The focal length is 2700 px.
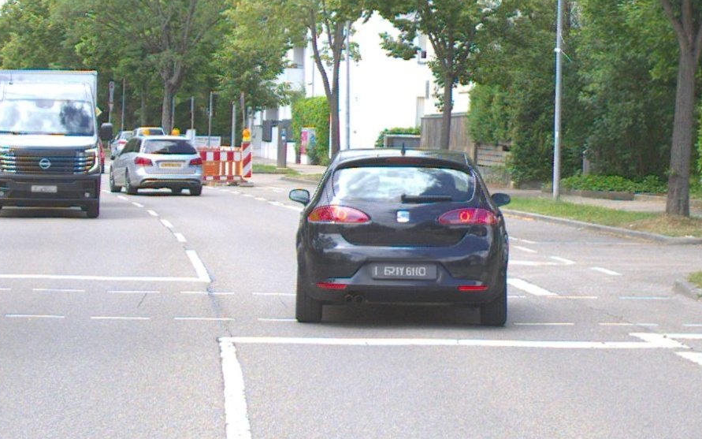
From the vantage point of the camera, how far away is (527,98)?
75929 mm

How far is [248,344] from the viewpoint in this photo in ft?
65.6

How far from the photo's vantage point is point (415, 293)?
20872 millimetres

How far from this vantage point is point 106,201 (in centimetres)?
4829

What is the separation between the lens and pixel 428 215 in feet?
68.8

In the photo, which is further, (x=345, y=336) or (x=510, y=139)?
(x=510, y=139)

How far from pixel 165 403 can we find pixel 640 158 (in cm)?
5259

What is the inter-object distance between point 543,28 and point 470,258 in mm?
48261

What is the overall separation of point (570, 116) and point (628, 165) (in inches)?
306

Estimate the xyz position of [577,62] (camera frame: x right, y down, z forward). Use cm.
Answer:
(574, -395, 6855)

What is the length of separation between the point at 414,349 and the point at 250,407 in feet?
14.9

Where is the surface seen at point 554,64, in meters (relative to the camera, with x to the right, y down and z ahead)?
(5.10, -3.88, 67.91)

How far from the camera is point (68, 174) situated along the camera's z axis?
4785cm

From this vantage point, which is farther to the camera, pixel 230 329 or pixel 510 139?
pixel 510 139

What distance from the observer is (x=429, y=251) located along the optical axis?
2091cm

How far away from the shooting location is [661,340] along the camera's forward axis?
21.0 metres

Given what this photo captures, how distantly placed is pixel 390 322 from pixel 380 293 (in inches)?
66.8

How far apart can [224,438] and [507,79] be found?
186 ft

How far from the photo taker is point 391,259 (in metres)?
20.9

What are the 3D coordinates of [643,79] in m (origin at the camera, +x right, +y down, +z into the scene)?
(6.54, -3.10, 60.54)
